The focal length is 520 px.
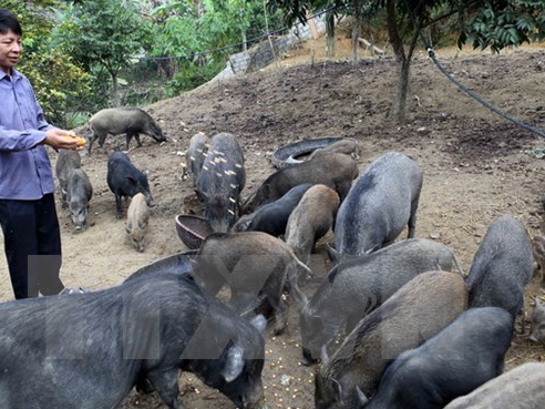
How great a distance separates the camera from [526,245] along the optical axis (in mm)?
4504

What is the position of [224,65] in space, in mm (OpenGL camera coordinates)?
(-2061, 5879, -22060)

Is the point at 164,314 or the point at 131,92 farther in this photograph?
the point at 131,92

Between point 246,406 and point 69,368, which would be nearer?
point 69,368

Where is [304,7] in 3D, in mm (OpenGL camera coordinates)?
(515, 3260, -8682)

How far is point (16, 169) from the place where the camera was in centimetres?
398

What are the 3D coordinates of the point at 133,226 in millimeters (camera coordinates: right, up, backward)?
(-1763, -281, -6466)

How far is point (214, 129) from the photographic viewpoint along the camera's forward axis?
439 inches

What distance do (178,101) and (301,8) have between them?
19.4 feet

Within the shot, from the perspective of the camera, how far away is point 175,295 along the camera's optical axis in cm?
329

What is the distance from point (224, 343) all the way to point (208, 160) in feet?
13.7

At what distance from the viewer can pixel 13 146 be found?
12.0 feet

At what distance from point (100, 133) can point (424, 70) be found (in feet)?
23.8

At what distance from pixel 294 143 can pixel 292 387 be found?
5.49 m

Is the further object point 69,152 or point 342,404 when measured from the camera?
point 69,152

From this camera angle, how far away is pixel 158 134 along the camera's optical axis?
10774 mm

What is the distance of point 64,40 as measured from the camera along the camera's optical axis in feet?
45.0

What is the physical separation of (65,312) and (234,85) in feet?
37.3

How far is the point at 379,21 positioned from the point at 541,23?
32.7ft

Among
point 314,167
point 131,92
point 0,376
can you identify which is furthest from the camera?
point 131,92

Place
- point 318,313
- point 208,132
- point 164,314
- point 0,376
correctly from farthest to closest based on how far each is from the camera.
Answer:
point 208,132
point 318,313
point 164,314
point 0,376

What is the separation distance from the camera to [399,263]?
174 inches

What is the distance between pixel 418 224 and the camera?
6135 mm
